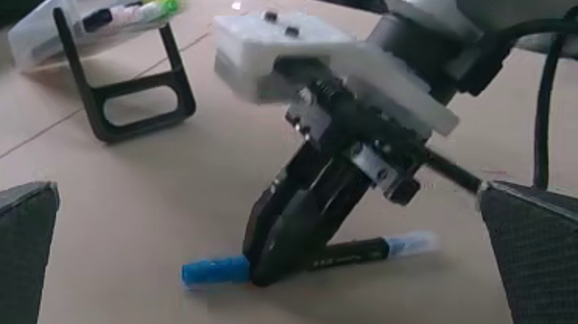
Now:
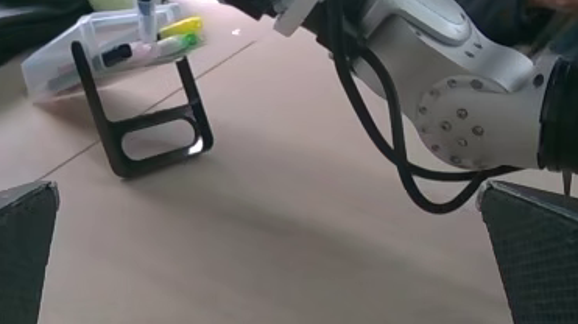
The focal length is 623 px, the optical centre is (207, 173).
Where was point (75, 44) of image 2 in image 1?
[57, 10]
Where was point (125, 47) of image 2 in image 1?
[105, 12]
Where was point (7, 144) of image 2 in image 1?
out of view
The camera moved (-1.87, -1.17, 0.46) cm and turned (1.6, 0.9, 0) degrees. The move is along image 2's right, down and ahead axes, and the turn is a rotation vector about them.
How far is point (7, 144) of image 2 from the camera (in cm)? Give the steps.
Same point in image 1: out of view, so can't triangulate
Estimated depth ~ 41.1 cm
